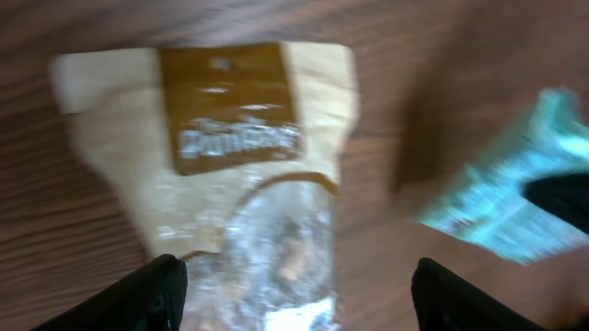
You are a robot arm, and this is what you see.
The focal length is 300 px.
What distance is the surface at (338, 23) from the camera at? Roughly is fine. Don't use digits. Answer: eighteen centimetres
how far is it the surface at (338, 23) to the surface at (507, 233)
Roughly is fine. Don't use digits. Answer: sixteen centimetres
Which of these is closer to the viewer: the surface at (507, 233) or the surface at (31, 151)? Answer: the surface at (31, 151)
